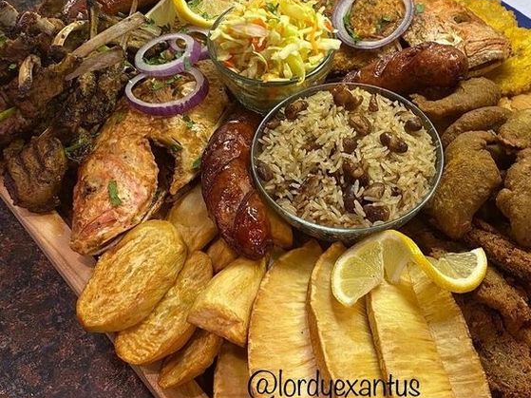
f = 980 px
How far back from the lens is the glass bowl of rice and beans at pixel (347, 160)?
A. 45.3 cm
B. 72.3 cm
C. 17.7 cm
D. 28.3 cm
B

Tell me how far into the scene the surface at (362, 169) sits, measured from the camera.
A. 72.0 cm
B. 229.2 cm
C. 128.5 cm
A

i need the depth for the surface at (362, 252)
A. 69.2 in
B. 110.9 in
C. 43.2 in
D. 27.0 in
D

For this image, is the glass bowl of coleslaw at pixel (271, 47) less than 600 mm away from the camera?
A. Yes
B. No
B

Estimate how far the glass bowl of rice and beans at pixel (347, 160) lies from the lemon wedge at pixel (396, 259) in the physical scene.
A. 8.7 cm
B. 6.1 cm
A

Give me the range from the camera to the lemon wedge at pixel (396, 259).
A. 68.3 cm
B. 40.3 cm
A

